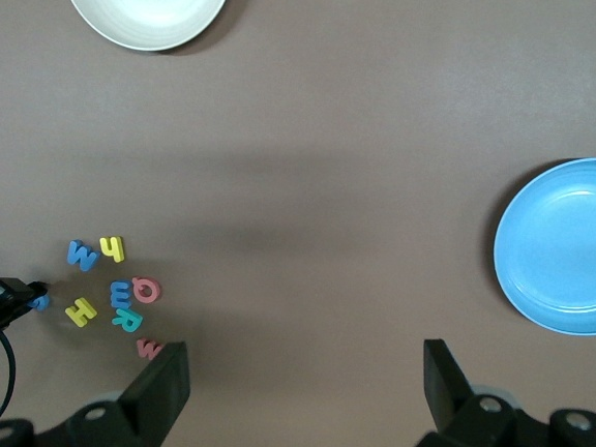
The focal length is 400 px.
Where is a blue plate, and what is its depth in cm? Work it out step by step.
Pixel: (577, 242)
Edges: (577, 160), (577, 334)
Span in the image = 334 - 160 = 174 px
Real span ≈ 19.4 cm
Distance from the camera = focal length × real span / span in the image = 400 × 19.4 / 174 = 44.6 cm
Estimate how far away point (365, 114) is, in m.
0.449
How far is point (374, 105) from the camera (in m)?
0.446
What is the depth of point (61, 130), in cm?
49.1
